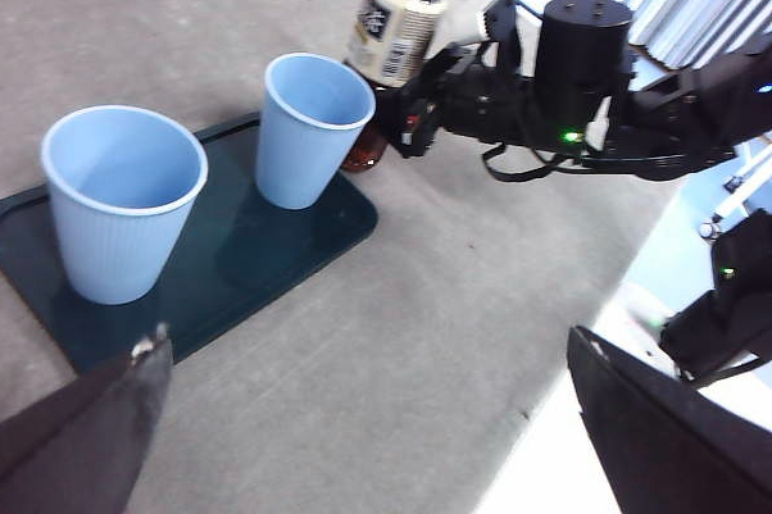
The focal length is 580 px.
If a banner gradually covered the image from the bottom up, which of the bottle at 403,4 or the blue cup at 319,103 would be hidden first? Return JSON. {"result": "the blue cup"}
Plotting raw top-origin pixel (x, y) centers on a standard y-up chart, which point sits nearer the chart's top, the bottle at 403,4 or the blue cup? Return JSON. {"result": "the blue cup"}
